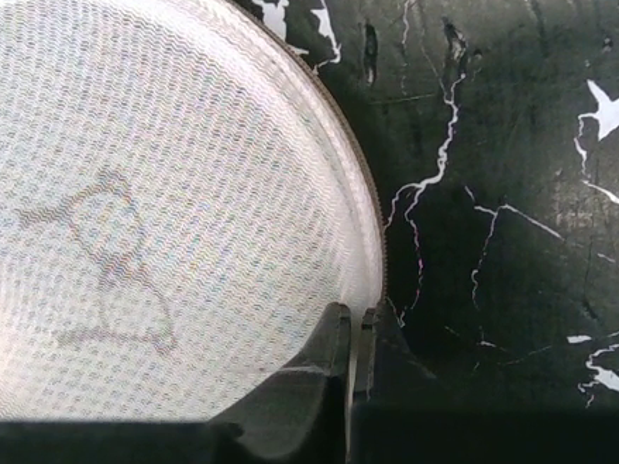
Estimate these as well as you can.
1. What distance is the spot at pixel (x=189, y=2) from the camera at (cm)?
15.5 centimetres
2. Estimate how far from the lens the spot at pixel (x=305, y=288) is. (in cm)
16.8 centimetres
3. is the camera less than 10 centimetres away from the spot at pixel (x=23, y=164)
No
4. depth of the spot at pixel (x=354, y=27)
(in cm)
15.5 centimetres
